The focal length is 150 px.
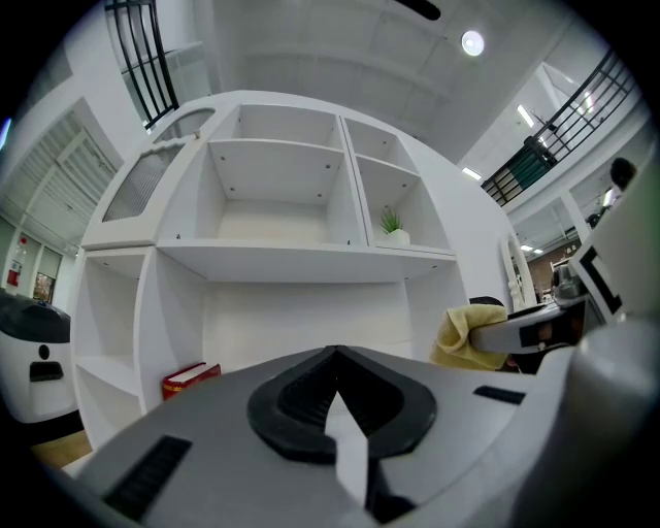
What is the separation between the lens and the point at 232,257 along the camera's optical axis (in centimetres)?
26.4

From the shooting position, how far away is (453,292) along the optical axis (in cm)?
38.3

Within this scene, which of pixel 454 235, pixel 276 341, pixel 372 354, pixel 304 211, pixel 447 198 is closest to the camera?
pixel 372 354

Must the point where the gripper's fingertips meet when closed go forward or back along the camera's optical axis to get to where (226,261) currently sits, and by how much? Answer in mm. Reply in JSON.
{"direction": "forward", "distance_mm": 169}

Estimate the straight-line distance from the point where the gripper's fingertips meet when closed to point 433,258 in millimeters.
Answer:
339

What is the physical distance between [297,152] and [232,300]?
483 mm

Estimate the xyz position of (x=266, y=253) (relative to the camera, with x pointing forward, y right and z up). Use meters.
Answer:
(0.261, -0.117, 0.021)

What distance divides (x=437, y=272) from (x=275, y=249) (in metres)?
0.469

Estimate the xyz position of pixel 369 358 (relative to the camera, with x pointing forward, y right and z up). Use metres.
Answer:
(0.086, 0.022, -0.057)

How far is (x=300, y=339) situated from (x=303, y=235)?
349mm

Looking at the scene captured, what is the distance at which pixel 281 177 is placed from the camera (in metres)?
0.456

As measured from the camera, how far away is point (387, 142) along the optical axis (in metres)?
0.604

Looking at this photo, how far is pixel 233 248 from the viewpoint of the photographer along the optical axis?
0.233 meters

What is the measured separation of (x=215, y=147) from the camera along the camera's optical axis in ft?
1.015

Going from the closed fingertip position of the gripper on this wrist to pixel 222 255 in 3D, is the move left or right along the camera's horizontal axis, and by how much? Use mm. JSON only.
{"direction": "left", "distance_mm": 212}

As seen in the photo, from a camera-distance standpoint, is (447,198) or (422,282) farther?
(447,198)

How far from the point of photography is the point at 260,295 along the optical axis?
45.7 cm

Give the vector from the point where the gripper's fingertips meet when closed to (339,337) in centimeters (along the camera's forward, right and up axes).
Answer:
(36.6, 1.3, -18.2)

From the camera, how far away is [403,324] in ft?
1.782

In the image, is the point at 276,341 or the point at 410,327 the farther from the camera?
the point at 410,327

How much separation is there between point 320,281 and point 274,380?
0.419 m

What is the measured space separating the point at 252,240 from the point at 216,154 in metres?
0.355

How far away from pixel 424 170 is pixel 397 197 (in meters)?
0.739

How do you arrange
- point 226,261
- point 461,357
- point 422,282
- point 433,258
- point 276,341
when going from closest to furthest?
point 461,357
point 226,261
point 433,258
point 276,341
point 422,282

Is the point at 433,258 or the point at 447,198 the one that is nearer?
the point at 433,258

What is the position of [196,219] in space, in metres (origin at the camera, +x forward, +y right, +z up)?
(0.317, -0.353, 0.119)

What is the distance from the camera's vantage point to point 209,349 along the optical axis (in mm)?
361
